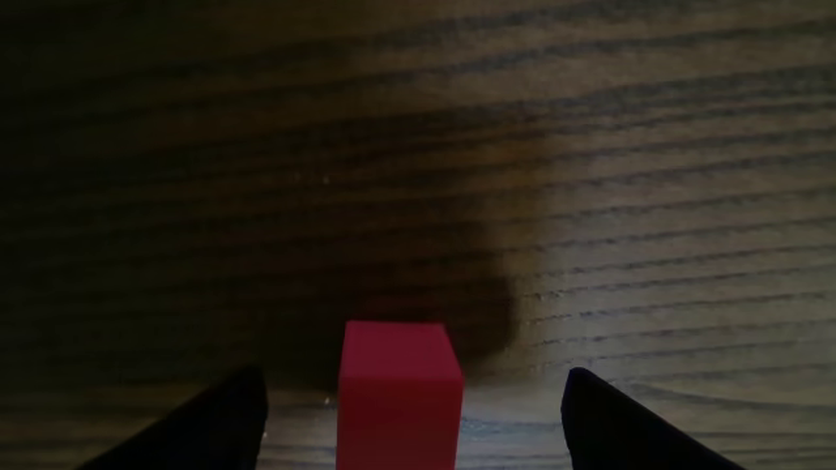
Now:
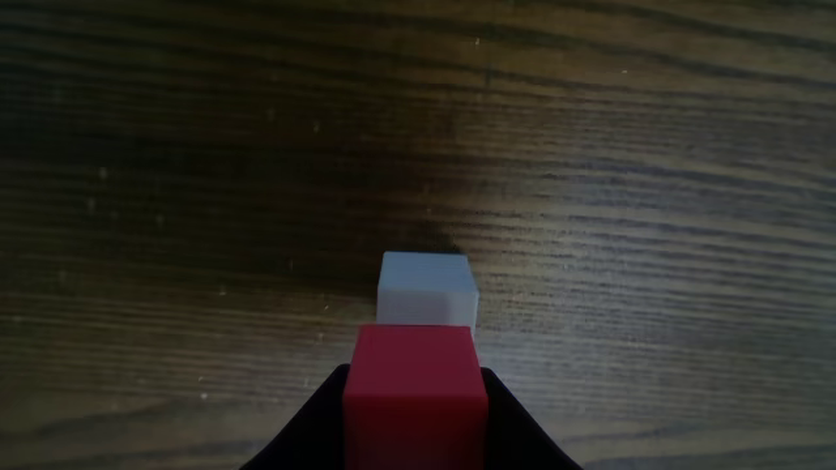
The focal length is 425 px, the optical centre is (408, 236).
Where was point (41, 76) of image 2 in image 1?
out of view
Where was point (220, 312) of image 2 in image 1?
out of view
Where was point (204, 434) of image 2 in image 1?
out of view
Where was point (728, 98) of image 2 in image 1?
out of view
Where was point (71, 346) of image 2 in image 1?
out of view
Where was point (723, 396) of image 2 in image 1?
out of view
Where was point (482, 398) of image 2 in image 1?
on the gripper
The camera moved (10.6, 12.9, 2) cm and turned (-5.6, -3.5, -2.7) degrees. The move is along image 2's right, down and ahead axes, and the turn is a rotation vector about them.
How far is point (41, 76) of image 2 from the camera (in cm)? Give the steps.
Same point in image 1: out of view, so can't triangulate
Estimated depth ≈ 11.7 cm
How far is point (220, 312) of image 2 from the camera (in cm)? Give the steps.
Same point in image 1: out of view, so can't triangulate
Estimated depth ≈ 13.8 cm
